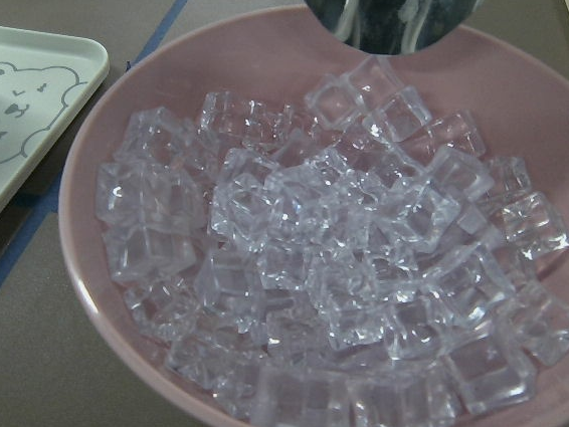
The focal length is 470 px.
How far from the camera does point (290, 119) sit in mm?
234

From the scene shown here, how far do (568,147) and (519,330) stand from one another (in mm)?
83

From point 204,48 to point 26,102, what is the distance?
18.3cm

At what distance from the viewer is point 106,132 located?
0.181 metres

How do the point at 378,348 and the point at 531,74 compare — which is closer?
the point at 378,348

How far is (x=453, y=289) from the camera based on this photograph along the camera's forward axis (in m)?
0.173

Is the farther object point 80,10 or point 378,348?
point 80,10

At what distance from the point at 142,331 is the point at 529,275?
14.7 cm

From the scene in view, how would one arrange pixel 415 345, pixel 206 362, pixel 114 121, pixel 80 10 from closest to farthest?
pixel 206 362 < pixel 415 345 < pixel 114 121 < pixel 80 10

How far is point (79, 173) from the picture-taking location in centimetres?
16.3

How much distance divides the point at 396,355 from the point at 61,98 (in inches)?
11.34

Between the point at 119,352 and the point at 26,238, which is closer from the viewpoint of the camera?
the point at 119,352

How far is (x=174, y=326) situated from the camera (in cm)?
15.3

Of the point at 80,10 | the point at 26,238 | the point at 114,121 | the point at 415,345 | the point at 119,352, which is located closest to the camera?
the point at 119,352

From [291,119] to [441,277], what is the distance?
108mm

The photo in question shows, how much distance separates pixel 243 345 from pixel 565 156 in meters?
0.153

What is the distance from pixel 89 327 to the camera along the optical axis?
22.7cm

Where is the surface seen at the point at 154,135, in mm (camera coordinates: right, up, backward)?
(-53, 32, -191)

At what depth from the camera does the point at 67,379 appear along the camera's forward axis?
212mm

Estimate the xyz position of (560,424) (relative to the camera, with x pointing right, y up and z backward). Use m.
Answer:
(0.067, -0.051, -0.113)

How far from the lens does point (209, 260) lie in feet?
0.587

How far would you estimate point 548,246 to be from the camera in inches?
7.47

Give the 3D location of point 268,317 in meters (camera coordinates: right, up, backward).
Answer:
(-0.006, -0.038, -0.172)
